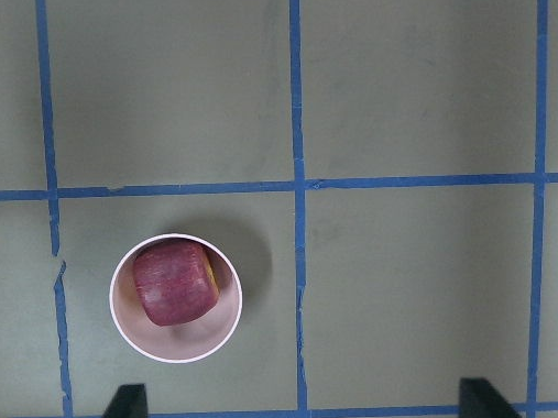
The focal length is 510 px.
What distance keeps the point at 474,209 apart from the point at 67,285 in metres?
0.41

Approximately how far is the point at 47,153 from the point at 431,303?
410mm

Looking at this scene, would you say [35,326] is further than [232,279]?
Yes

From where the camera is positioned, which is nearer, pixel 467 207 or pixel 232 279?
pixel 232 279

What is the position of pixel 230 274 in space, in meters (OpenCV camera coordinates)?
(-0.045, 0.061, 0.477)

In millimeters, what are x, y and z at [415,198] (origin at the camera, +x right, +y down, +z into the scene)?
(134, -10, 509)

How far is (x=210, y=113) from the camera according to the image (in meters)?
0.49

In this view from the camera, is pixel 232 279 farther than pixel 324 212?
No

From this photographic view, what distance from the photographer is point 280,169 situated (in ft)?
1.65

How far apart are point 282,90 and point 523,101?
0.23 m

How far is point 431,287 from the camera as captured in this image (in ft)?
1.70

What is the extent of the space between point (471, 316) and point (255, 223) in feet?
0.78

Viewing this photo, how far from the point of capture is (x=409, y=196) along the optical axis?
0.51 metres

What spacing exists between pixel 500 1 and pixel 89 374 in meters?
0.55

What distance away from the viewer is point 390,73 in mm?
495

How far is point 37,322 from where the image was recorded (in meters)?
0.51

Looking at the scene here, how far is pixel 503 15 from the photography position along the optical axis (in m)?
0.49

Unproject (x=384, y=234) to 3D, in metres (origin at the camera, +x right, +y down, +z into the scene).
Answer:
(0.105, 0.026, 0.512)

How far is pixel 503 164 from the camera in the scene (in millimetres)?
508

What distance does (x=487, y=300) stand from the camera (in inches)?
20.57

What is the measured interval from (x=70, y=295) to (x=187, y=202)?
0.500 ft
